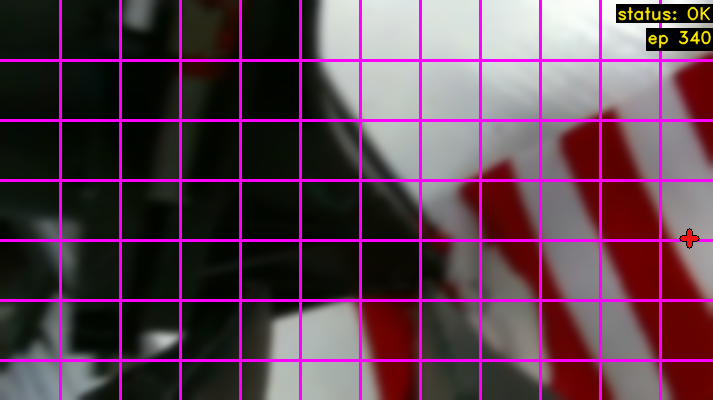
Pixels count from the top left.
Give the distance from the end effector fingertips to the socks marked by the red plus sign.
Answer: 4 inches
